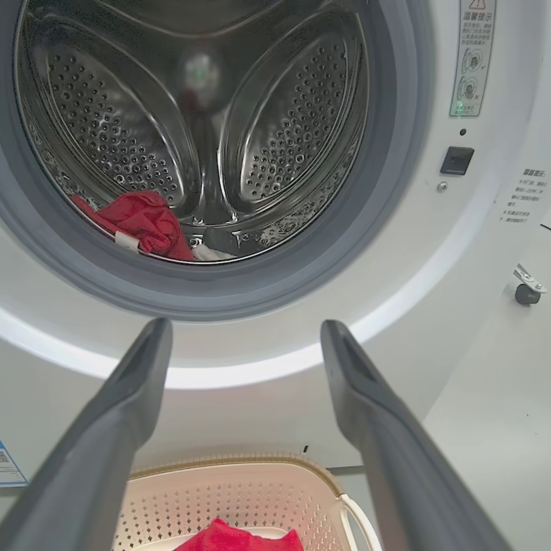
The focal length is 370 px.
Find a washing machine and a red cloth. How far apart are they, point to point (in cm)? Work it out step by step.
Washing machine: at (17, 299), depth ≈ 31.6 cm
Red cloth: at (139, 215), depth ≈ 37.5 cm
Offset across the image ≈ 12.2 cm
Depth offset = 37.5 - 31.6 = 5.9 cm
Distance = sqrt(offset across the image^2 + depth offset^2) = sqrt(12.2^2 + 5.9^2) = 13.6 cm
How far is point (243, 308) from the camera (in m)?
0.346
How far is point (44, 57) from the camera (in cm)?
50.8
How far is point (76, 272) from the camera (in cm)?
30.7
